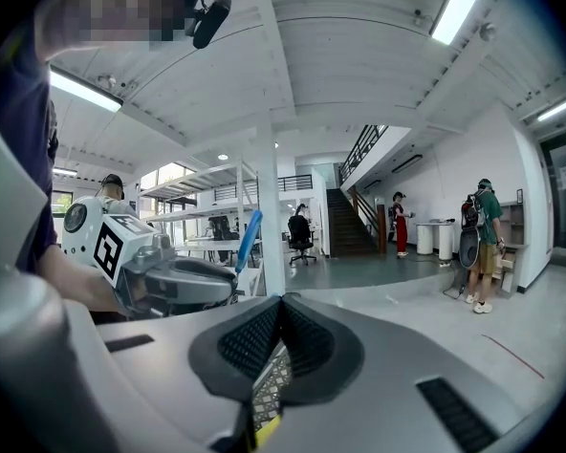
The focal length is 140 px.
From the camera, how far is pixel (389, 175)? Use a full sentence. Along the camera's viewing axis, pixel (389, 175) is 368.8 centimeters out.
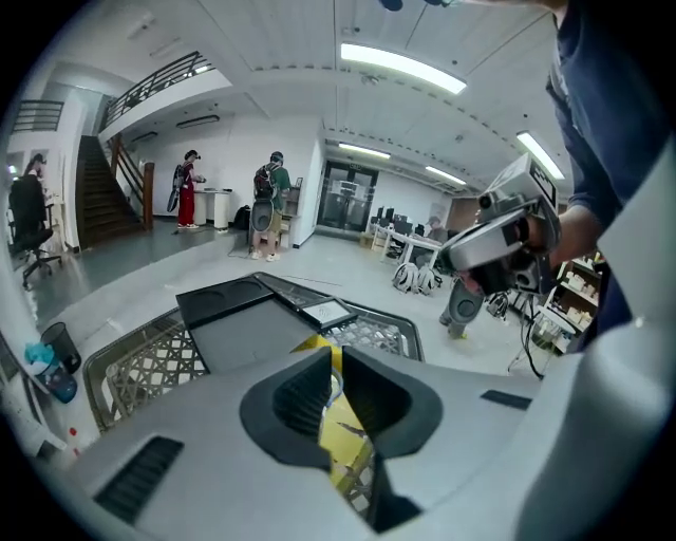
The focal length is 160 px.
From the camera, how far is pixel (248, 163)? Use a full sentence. Along the camera's viewing axis, pixel (248, 163) is 248.2 centimeters out.
